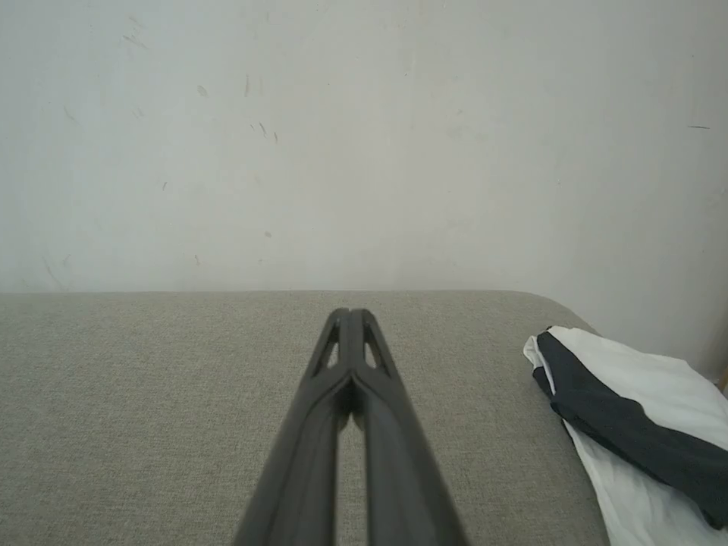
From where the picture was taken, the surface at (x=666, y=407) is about 30.2 centimetres away.
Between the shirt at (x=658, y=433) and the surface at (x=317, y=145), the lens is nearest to the shirt at (x=658, y=433).
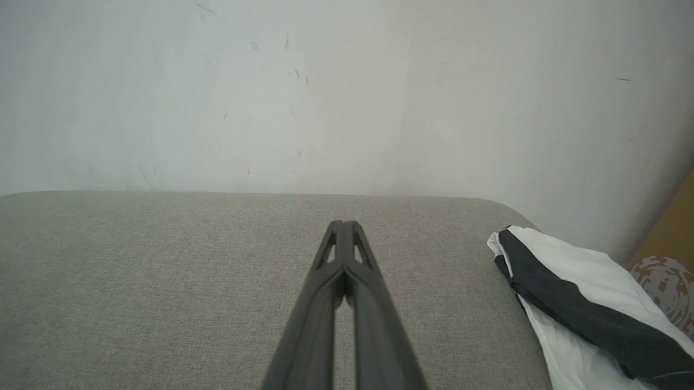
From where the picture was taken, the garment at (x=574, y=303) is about 24.8 centimetres away.
